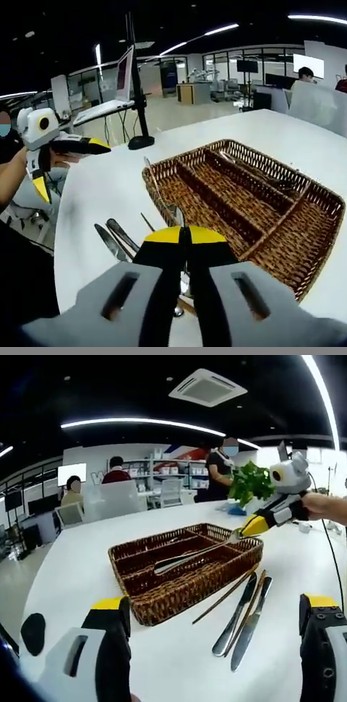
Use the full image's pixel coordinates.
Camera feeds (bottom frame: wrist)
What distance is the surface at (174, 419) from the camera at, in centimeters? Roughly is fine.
It's roughly 311 centimeters from the lens.
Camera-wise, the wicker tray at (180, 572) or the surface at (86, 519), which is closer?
The nearer one is the wicker tray at (180, 572).
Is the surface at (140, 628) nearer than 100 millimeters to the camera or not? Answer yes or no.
No
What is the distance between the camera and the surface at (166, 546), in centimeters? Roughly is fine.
The camera is 39 centimeters from the surface at (166, 546).
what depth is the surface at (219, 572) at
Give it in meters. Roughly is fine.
The depth is 0.26 meters.
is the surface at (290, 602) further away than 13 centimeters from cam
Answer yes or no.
Yes
